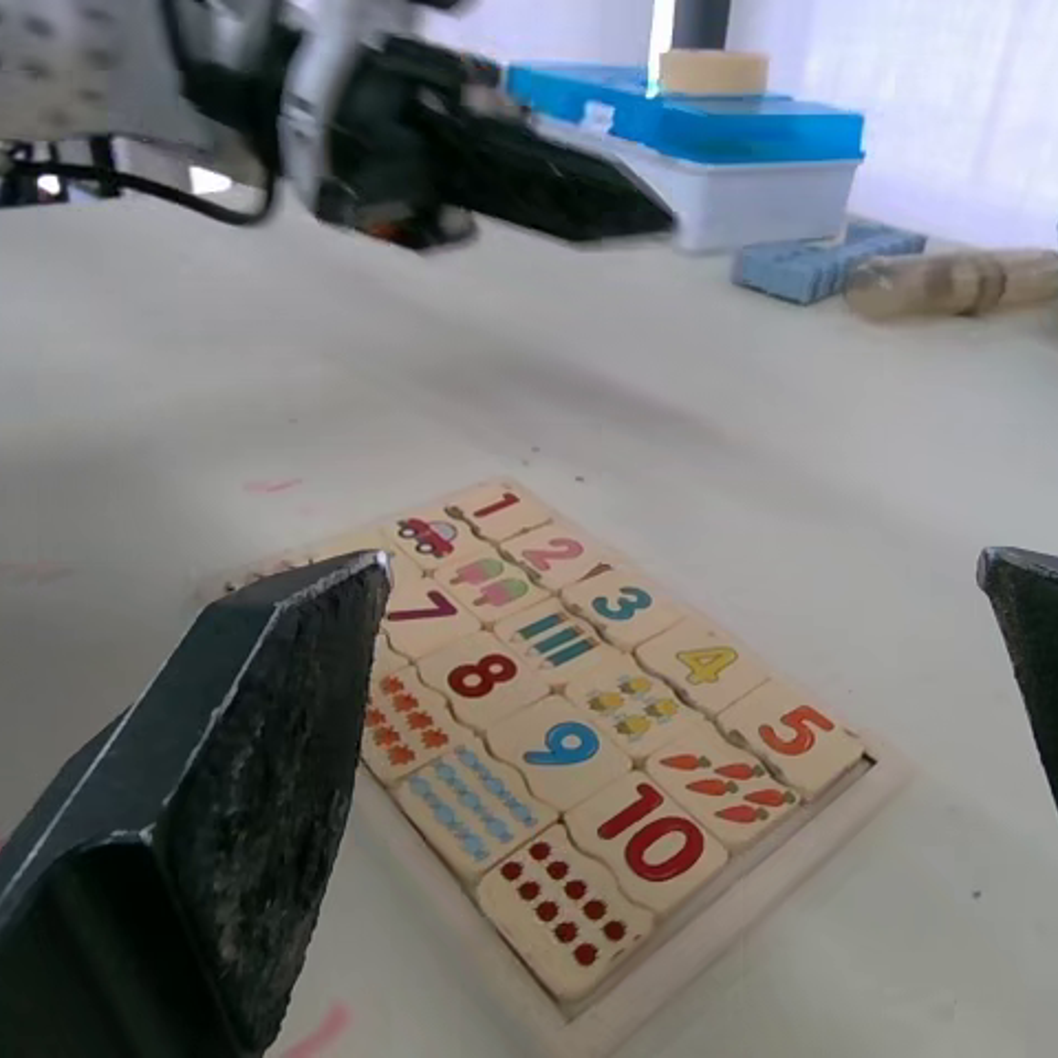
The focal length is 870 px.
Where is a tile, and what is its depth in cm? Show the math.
Location: (560, 909)
Endpoints: (504, 857), (613, 966)
Span in pixels = sqrt((613 - 504)**2 + (966 - 857)**2) = 154 px
True span ~ 3.7 cm
Depth = focal length * true span / span in pixels = 870 * 3.7 / 154 = 20.9 cm
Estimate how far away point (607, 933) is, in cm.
19.8
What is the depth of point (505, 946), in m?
0.196
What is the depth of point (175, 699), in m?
0.065
